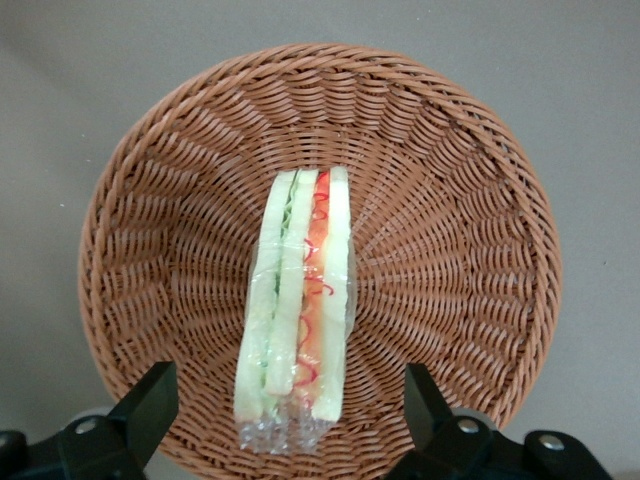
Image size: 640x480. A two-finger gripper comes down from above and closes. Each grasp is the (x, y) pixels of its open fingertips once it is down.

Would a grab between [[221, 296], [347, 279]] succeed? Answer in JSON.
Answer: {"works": false, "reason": "slips"}

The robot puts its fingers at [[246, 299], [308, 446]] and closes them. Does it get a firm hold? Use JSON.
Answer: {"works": false, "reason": "slips"}

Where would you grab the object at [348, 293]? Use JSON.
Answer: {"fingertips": [[226, 343], [366, 334]]}

